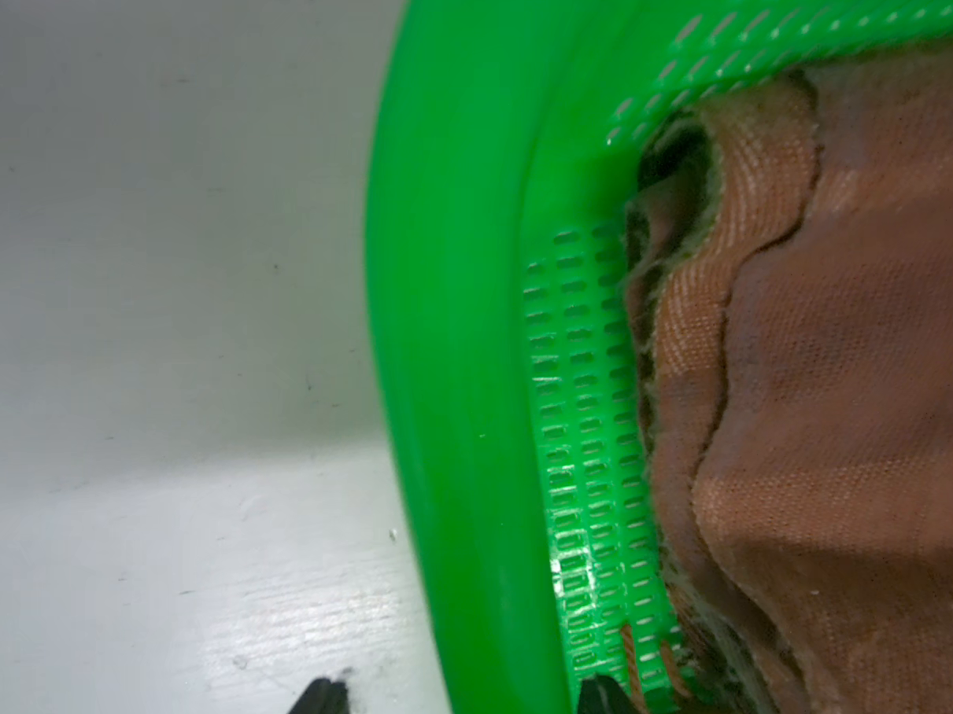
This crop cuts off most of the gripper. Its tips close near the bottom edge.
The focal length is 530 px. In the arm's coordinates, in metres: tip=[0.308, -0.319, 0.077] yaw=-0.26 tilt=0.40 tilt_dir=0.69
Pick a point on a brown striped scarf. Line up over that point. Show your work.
Brown striped scarf: pixel (927, 292)
Where the gripper would land: (467, 700)
Gap right in the picture ≈ 0.130 m
Gap up in the picture ≈ 0.070 m
Picture right, in the arm's axes = (cos(yaw), sin(yaw)) = (cos(-0.26), sin(-0.26)) = (0.966, -0.257)
Picture up, in the arm's axes = (-sin(yaw), cos(yaw)) = (0.257, 0.966)
Move = gap right * picture right + gap up * picture up = 0.130 * (0.966, -0.257) + 0.070 * (0.257, 0.966) = (0.144, 0.034) m
Target = tip + move = (0.308, -0.319) + (0.144, 0.034) = (0.452, -0.285) m
Distance to move = sqrt(0.144^2 + 0.034^2) = 0.148 m
Lined up already (within 0.02 m)? 0.148 >= 0.02, so no
